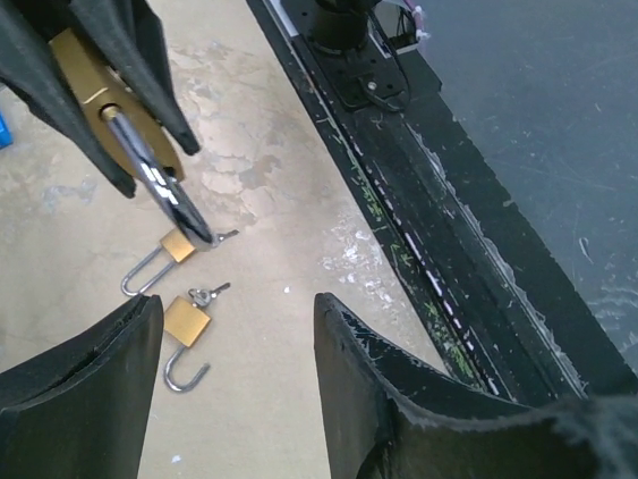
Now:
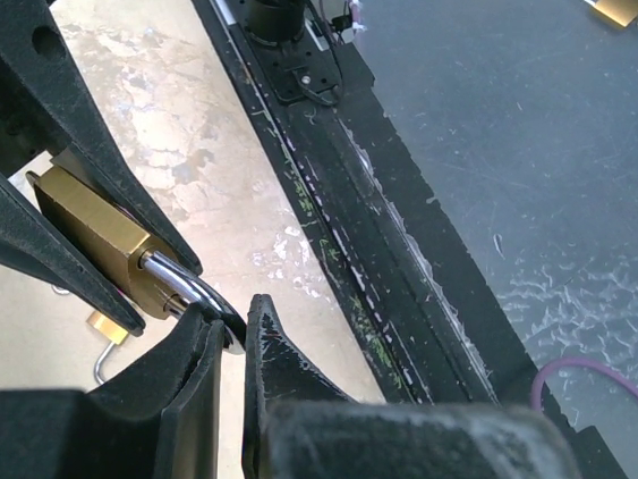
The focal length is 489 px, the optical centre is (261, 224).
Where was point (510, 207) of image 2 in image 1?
[595, 210]
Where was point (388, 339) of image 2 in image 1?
[469, 347]
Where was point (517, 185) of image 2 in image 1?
[601, 187]
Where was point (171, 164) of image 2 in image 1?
[238, 169]
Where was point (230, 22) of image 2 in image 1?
[293, 33]
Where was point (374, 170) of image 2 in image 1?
[446, 174]
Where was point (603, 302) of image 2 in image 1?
out of view
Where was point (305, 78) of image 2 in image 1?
[371, 84]
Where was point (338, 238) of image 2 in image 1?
[411, 243]
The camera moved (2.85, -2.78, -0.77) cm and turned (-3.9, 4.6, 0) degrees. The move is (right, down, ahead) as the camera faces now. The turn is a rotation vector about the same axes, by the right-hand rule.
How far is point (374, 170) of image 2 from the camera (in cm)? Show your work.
Match in image 1: (446, 174)
Lens distortion: small
With the camera's turn undone = (446, 174) rotated by (3.9, -4.6, 0) degrees = (404, 142)
Shift in x = 404 − 374 = 30 px
Pixels from centre = 404 − 261 = 143 px
Depth = (focal length × move right − pixels from centre × move ahead) ÷ shift = (489 × 2.85 − 143 × (-0.77)) ÷ 30 = (1393.65 − (-110.11)) ÷ 30 = 1503.76 ÷ 30 = 50.1 cm
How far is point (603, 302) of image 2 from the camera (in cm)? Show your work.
Match in image 1: out of view, so can't triangulate
Depth by eye ≈ 45.1 cm
